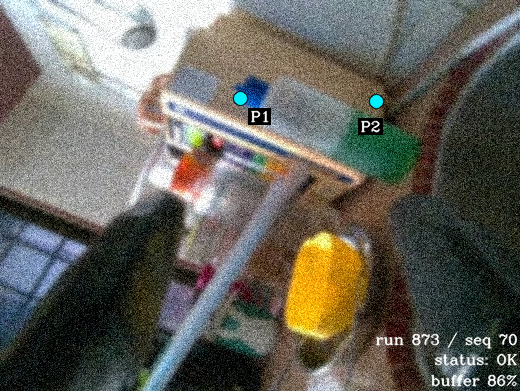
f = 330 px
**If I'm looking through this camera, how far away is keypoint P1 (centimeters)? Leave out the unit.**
35.6

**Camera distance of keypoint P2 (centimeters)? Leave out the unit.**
44.0

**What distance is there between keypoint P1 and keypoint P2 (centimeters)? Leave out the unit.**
19.9

